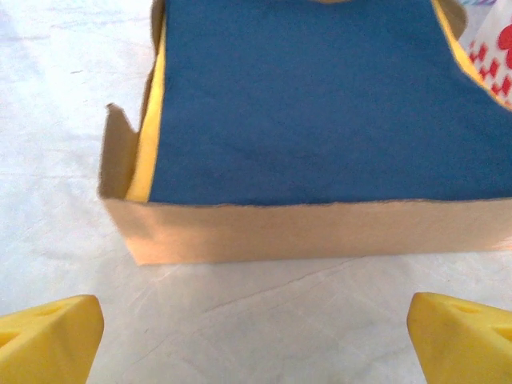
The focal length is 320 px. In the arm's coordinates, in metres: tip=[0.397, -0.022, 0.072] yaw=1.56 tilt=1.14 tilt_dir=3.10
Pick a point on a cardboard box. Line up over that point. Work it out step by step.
Cardboard box: pixel (161, 232)
Spot straight below the gripper: (245, 353)
Gap right in the picture ≈ -0.035 m
Gap up in the picture ≈ 0.036 m
Picture right, in the arm's axes = (cos(yaw), sin(yaw)) = (cos(1.56), sin(1.56)) = (0.011, 1.000)
Picture up, in the arm's axes = (-sin(yaw), cos(yaw)) = (-1.000, 0.011)
Move = gap right · picture right + gap up · picture up = -0.035 · (0.011, 1.000) + 0.036 · (-1.000, 0.011) = (-0.036, -0.035) m
New position = tip + move = (0.397, -0.022) + (-0.036, -0.035) = (0.361, -0.057) m
Distance to move = √((-0.036)² + (-0.035)²) = 0.050 m
Lined up before the move (within 0.02 m)? 0.050 ≥ 0.02, so no
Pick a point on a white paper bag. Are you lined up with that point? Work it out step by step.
White paper bag: pixel (490, 52)
Spot straight below the gripper: (245, 353)
Gap right in the picture ≈ 0.191 m
Gap up in the picture ≈ 0.210 m
Picture right, in the arm's axes = (cos(yaw), sin(yaw)) = (cos(1.56), sin(1.56)) = (0.011, 1.000)
Picture up, in the arm's axes = (-sin(yaw), cos(yaw)) = (-1.000, 0.011)
Move = gap right · picture right + gap up · picture up = 0.191 · (0.011, 1.000) + 0.210 · (-1.000, 0.011) = (-0.208, 0.193) m
New position = tip + move = (0.397, -0.022) + (-0.208, 0.193) = (0.189, 0.171) m
Distance to move = √((-0.208)² + 0.193²) = 0.284 m
Lined up (within 0.02 m)? 0.284 ≥ 0.02, so no
